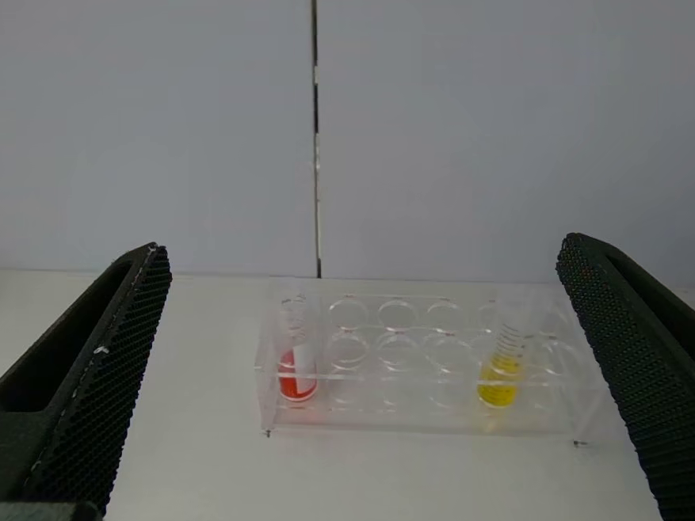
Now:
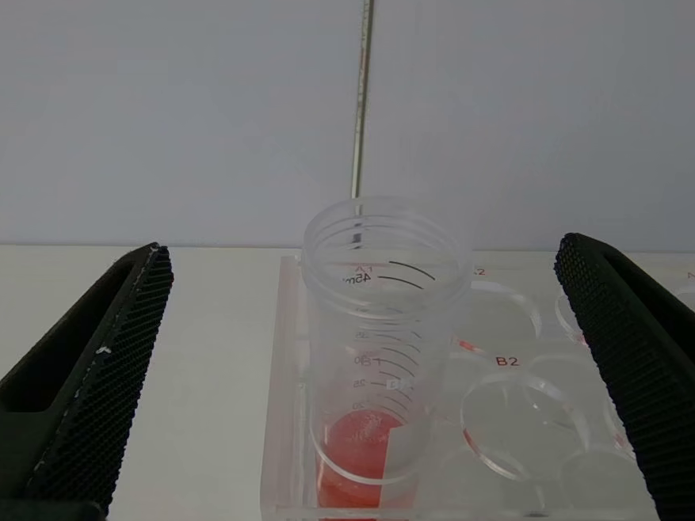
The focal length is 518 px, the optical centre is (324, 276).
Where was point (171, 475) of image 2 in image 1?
[222, 381]
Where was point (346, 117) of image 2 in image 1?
[309, 214]
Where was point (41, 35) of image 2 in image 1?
[164, 179]
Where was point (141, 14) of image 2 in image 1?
[210, 171]
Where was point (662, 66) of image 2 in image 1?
[465, 192]
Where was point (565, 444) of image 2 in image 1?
[393, 372]
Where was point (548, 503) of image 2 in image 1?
[378, 393]
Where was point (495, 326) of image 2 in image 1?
[383, 320]
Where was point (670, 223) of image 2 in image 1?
[495, 266]
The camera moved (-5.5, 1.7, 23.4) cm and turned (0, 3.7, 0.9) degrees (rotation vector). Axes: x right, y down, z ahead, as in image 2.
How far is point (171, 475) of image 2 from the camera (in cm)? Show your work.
In image 1: (222, 381)
Lens distortion: small
With the camera's turn undone = (222, 381) rotated by (0, -3.7, -0.9) degrees = (188, 384)
Shift in y = 384 - 475 = -91 px
Pixels from centre = 384 - 276 = 108 px
Depth = (focal length * move down - pixels from centre * move ahead) / shift = (518 * 1.7 - 108 * 23.4) / (-91) = (880.6 - 2527.2) / (-91) = -1646.6 / (-91) = 18.1 cm
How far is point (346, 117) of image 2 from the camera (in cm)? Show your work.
In image 1: (309, 214)
Lens distortion: small
With the camera's turn undone = (309, 214) rotated by (0, -3.7, -0.9) degrees = (274, 214)
Shift in y = 214 - 117 = 97 px
Pixels from centre = 214 - 276 = -62 px
Depth = (focal length * move down - pixels from centre * move ahead) / shift = (518 * 1.7 - (-62) * 23.4) / 97 = (880.6 - (-1450.8)) / 97 = 2331.4 / 97 = 24.0 cm
